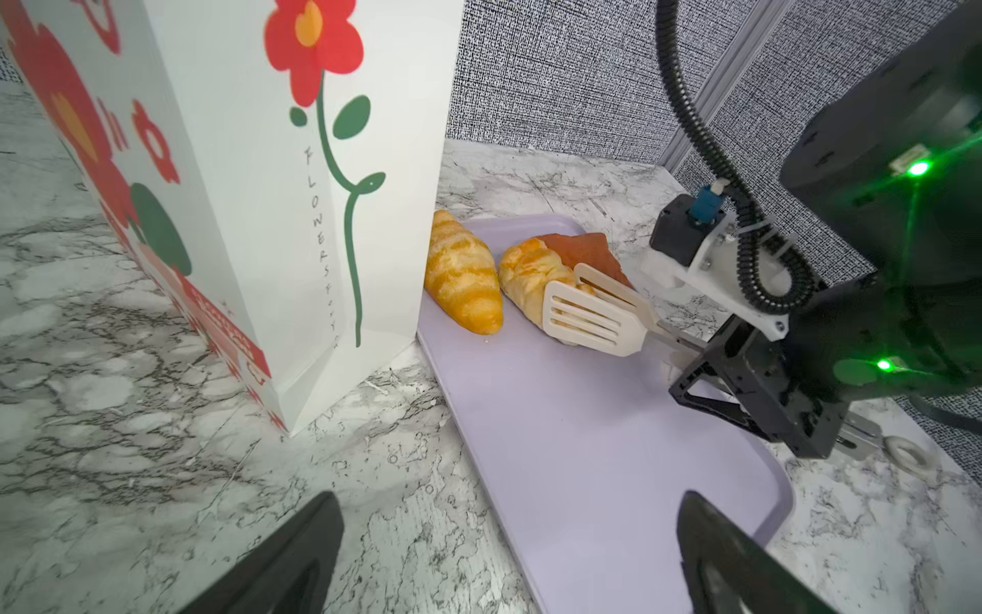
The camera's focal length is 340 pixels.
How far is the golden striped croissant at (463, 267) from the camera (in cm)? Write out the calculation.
Real size ≈ 8.8 cm
Endpoints: (463, 227), (463, 327)
Apparent size = 327 - 227 = 100 px
Distance = focal length * real size / apparent size = 340 * 8.8 / 100 = 29.9 cm
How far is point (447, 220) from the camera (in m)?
0.342
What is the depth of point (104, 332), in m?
0.222
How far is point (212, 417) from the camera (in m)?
0.213
